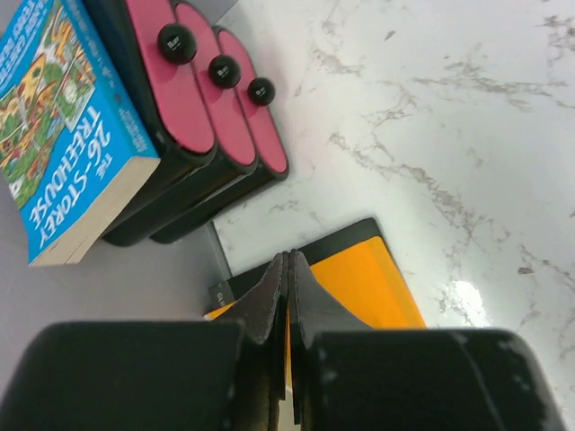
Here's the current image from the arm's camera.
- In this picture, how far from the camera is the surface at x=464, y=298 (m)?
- About 0.308 m
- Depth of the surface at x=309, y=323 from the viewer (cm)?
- About 7.7 cm
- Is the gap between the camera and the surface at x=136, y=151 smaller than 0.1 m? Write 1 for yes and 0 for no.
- 0
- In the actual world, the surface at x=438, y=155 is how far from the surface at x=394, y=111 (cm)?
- About 6.1 cm
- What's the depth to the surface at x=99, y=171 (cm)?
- About 23.1 cm
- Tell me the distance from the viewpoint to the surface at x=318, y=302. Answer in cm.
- About 9.2 cm
